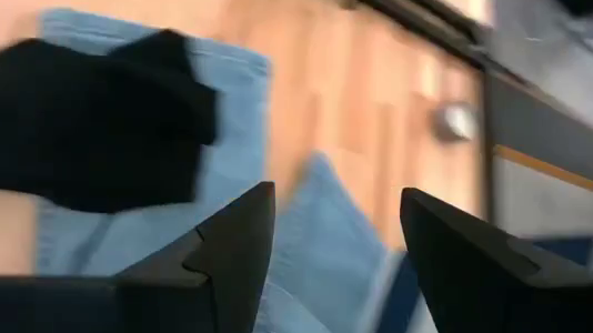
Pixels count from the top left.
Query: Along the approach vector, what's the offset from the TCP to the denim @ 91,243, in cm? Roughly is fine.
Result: Estimated 13 cm.
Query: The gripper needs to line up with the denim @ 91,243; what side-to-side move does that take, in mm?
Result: Looks like 166 mm left.
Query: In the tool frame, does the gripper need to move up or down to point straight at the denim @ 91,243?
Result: Shift down.
